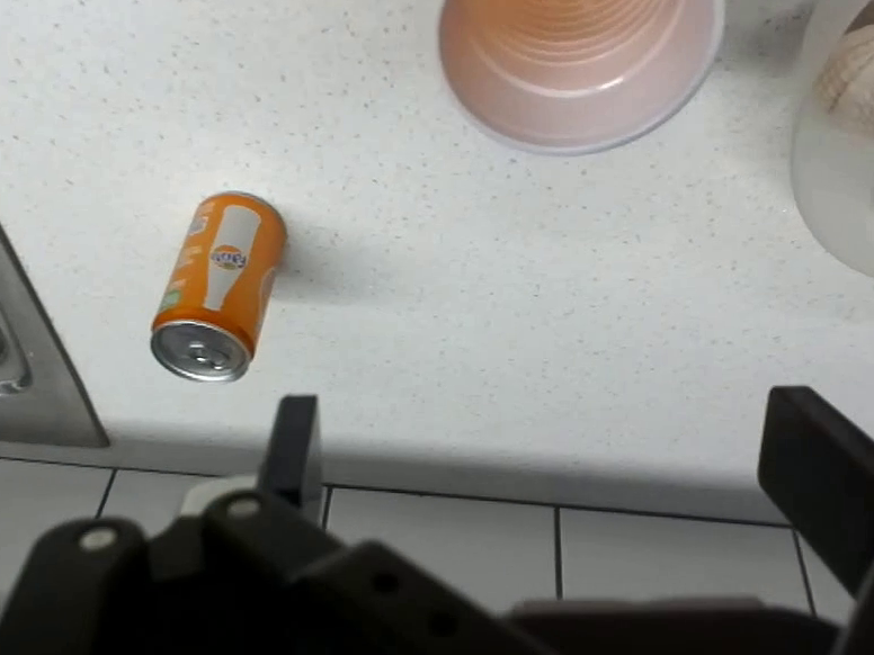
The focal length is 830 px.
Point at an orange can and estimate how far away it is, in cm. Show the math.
Position in the image: (222, 281)
Edge pixels: (172, 273), (269, 300)
Apparent size = √((269 - 172)² + (300 - 273)²) = 101 px
True size ≈ 5.6 cm
Depth = focal length · true size / apparent size = 830 · 5.6 / 101 = 46.0 cm
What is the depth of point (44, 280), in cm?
58.3
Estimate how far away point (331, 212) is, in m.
0.496
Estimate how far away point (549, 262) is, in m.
0.502
